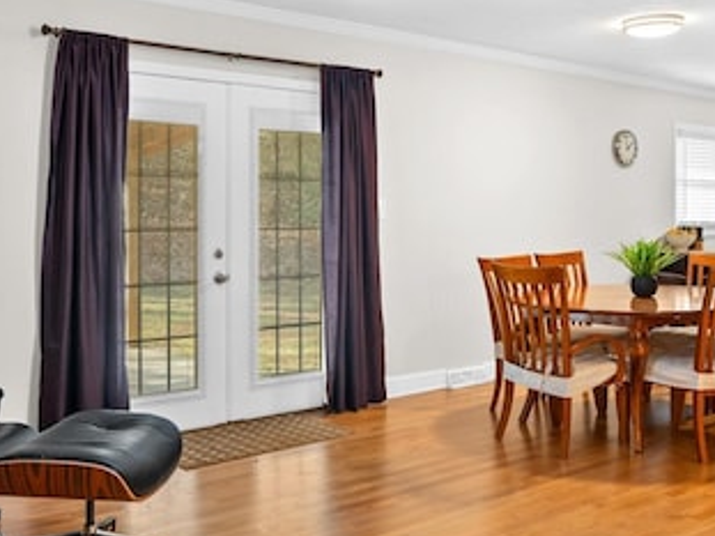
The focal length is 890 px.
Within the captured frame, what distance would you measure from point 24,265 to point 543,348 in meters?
2.71

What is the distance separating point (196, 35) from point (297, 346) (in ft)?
6.59

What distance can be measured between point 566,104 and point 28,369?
4748mm

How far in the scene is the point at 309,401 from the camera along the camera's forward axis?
5736mm

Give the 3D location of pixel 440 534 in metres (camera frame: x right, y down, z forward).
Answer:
(0.33, 1.05, 3.55)

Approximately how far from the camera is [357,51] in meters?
5.82

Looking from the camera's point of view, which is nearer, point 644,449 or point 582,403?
point 644,449

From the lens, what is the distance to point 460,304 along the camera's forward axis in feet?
21.5

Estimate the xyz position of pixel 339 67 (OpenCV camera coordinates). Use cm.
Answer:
(-12, -128, 561)

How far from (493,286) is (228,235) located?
5.20ft

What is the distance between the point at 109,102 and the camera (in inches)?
181

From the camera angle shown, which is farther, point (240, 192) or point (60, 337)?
point (240, 192)

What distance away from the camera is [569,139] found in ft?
23.9

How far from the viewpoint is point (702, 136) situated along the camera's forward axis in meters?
8.65

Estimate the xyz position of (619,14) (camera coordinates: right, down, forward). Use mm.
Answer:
(1617, -1564, 5435)

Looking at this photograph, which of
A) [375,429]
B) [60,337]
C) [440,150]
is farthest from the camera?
[440,150]

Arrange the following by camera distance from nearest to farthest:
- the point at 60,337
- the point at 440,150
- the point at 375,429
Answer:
the point at 60,337 → the point at 375,429 → the point at 440,150

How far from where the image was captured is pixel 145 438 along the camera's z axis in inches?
130

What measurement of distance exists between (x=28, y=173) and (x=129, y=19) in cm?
102

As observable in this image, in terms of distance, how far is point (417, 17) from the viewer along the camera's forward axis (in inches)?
218

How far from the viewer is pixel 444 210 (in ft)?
21.0

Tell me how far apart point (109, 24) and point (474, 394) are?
3.46 metres
